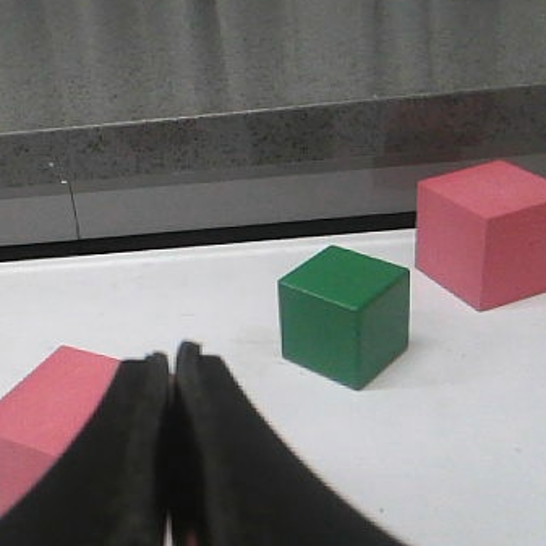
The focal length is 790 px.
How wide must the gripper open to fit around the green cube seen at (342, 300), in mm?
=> Looks like 66 mm.
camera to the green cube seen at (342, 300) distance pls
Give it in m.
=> Maybe 0.388 m.
